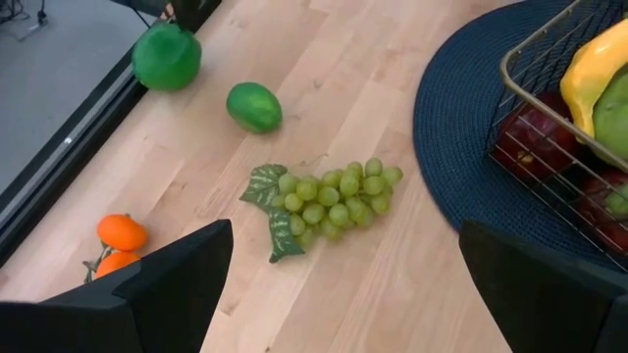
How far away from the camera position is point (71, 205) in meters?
0.361

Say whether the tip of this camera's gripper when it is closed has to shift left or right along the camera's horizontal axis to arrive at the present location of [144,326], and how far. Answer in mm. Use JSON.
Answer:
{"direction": "left", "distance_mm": 44}

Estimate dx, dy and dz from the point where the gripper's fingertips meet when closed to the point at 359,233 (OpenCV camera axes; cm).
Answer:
(3.2, 3.5, 20.4)

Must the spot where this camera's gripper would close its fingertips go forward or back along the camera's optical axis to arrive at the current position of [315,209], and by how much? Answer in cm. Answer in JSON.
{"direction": "forward", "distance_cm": 17.6}

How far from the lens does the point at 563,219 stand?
29.1 centimetres

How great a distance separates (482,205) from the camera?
0.307 m

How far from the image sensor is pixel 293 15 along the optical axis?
43.0 centimetres

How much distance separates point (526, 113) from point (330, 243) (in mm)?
211

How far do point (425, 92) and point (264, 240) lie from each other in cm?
24.1

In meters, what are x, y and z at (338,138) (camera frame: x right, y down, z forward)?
(0.024, -0.045, 0.355)

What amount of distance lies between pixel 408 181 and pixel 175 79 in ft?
0.952

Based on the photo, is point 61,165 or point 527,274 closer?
point 527,274

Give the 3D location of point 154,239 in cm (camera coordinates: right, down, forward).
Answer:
(-17.2, 6.4, 33.5)

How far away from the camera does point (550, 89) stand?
1.117 feet

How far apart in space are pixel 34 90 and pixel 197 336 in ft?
7.079

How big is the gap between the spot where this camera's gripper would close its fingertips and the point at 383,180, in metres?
0.186

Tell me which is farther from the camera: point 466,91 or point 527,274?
point 466,91

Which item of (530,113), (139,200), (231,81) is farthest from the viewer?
(231,81)

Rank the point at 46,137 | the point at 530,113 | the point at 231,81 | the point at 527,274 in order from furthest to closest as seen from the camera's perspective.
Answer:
1. the point at 46,137
2. the point at 231,81
3. the point at 530,113
4. the point at 527,274

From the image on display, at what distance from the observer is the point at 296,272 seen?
0.307 m

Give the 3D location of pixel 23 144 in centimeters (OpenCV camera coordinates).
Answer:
(-141.1, -16.7, 151.1)

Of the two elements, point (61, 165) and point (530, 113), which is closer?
point (530, 113)

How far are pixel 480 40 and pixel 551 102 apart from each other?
0.134 metres

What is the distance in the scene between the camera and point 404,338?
276mm

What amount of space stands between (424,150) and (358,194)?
0.309 ft

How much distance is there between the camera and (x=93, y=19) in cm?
177.5

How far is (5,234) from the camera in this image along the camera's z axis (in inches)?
13.23
